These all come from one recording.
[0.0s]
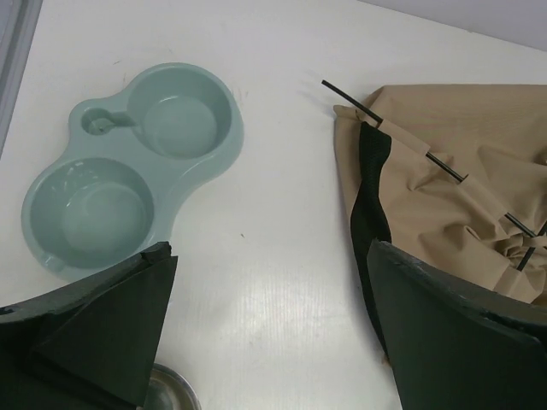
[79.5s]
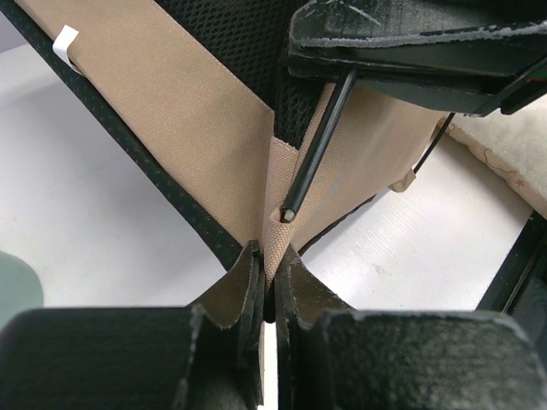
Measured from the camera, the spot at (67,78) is 20.2 centimeters away.
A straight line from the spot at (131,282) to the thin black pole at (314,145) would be 30.1 centimeters long.
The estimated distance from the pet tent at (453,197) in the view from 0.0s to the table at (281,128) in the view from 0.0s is 25.7 centimeters.
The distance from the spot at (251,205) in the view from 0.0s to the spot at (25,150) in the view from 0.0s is 28.0 centimeters.
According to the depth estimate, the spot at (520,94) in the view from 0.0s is 46.6 centimeters from the camera.
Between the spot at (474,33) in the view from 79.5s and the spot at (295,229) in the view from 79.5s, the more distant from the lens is the spot at (295,229) in the view from 79.5s.
